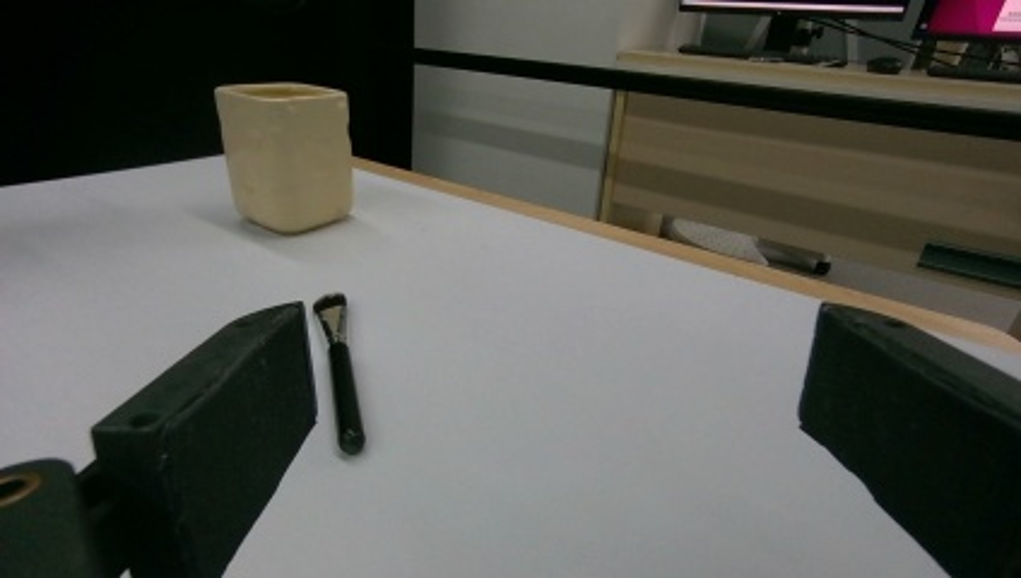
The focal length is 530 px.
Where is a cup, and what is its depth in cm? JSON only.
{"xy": [287, 157], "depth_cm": 40.3}
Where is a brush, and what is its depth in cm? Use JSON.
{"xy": [338, 376], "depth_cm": 25.5}
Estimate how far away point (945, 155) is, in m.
1.131
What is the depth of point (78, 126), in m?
0.893
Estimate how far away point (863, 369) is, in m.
0.073
